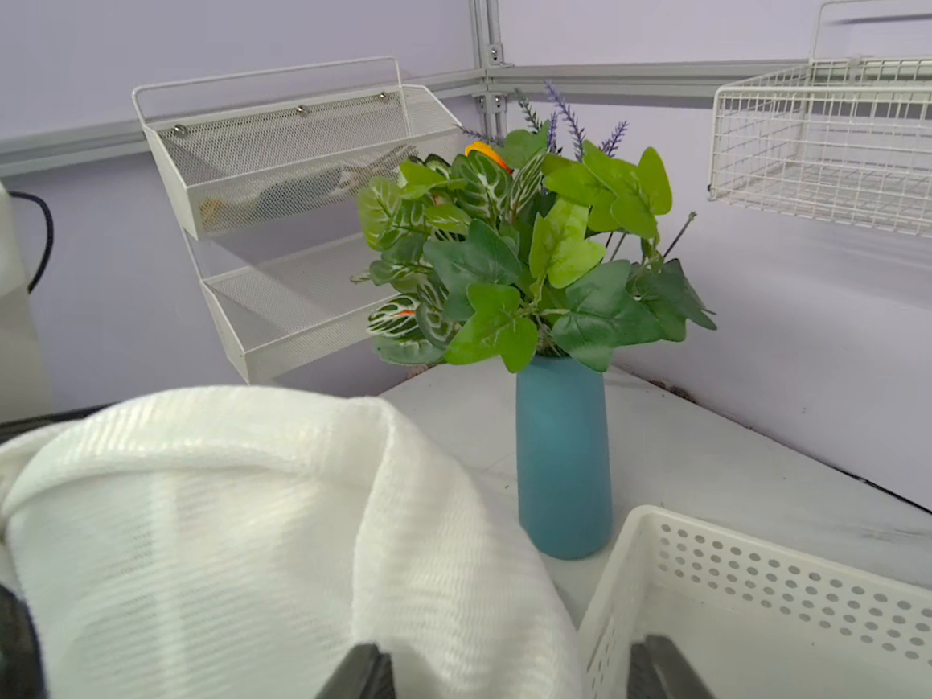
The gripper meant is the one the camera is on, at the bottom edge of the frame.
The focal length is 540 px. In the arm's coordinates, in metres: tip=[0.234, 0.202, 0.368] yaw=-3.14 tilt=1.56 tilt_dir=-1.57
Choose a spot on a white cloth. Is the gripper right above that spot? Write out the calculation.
White cloth: at (211, 533)
Going straight down, the gripper lands at: (509, 667)
Offset right in the picture ~ -0.054 m
Offset up in the picture ~ 0.013 m
Picture right, in the arm's axes = (cos(yaw), sin(yaw)) = (cos(-3.14), sin(-3.14)) = (-1.000, -0.002)
Picture up, in the arm's axes = (-sin(yaw), cos(yaw)) = (0.002, -1.000)
Move = offset right * picture right + offset up * picture up = -0.054 * (-1.000, -0.002) + 0.013 * (0.002, -1.000) = (0.054, -0.013) m
Goal = tip + move = (0.234, 0.202) + (0.054, -0.013) = (0.288, 0.189) m
Length of the move = sqrt(0.054**2 + (-0.013)**2) = 0.056 m
Lined up (within 0.02 m)? 0.056 >= 0.02, so no
